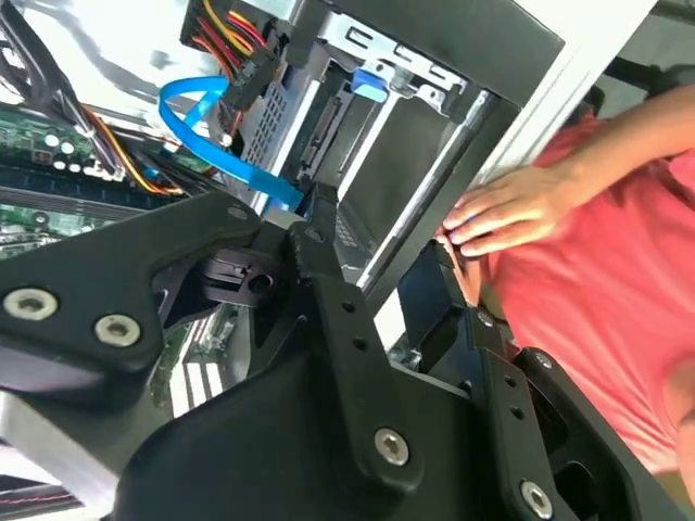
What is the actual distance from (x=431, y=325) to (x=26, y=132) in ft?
0.999

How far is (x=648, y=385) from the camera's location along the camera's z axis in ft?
2.070

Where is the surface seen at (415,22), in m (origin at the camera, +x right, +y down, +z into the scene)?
(0.028, -0.096, 0.175)

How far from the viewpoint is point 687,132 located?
56.9 cm

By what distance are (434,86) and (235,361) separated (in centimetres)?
38.3

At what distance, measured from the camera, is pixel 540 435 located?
0.083 m

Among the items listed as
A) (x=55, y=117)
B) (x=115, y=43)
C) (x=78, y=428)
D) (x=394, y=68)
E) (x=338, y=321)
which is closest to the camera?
(x=78, y=428)

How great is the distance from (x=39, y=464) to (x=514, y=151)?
1.772 ft

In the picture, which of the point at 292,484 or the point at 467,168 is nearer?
the point at 292,484

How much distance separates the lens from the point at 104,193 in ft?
1.028

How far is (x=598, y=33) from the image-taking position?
0.444 metres

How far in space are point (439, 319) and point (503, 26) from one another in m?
0.144

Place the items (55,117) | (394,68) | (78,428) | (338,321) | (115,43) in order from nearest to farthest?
(78,428) < (338,321) < (394,68) < (55,117) < (115,43)

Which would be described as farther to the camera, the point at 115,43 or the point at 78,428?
the point at 115,43

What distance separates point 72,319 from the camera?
63 mm

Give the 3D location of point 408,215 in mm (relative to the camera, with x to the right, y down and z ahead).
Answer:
(38, -25, 259)

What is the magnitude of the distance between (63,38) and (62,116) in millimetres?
77

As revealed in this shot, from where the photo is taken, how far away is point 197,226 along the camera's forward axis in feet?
0.319

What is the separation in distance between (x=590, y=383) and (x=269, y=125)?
677 millimetres

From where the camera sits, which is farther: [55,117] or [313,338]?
[55,117]

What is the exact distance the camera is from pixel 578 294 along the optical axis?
2.254ft

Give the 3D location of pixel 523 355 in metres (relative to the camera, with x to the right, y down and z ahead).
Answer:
(0.049, 0.027, 0.118)

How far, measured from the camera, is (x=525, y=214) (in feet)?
1.613
